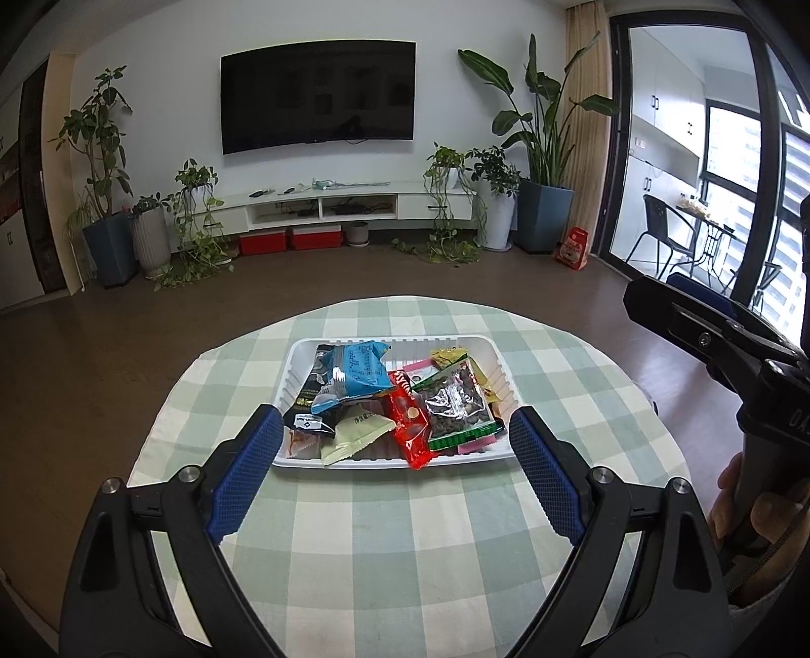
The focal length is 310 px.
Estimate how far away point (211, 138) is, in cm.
164.6
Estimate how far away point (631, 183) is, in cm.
188.8
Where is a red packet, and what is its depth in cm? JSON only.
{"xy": [410, 425], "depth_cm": 28.6}
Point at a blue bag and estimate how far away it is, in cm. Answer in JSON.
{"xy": [355, 374], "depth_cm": 28.0}
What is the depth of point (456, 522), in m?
0.240
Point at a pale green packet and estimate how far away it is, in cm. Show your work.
Pixel: (355, 430)
Endpoints: (340, 418), (362, 449)
Span in the image = √((362 - 340)² + (449 - 418)²) = 38 px
Actual span ≈ 3.5 cm
Distance from the camera = focal length · actual span / span in the image = 310 · 3.5 / 38 = 28.6 cm
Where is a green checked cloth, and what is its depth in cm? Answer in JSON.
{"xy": [405, 532], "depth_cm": 23.2}
